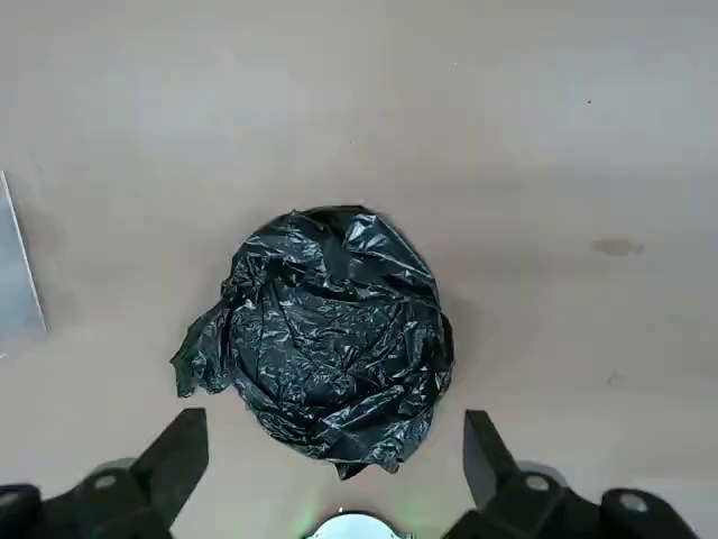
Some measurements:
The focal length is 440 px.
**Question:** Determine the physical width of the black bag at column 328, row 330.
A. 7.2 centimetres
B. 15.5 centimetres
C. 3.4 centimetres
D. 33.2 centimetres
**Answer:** D.

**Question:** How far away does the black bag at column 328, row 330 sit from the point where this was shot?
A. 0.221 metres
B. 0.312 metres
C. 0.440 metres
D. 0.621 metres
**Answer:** D.

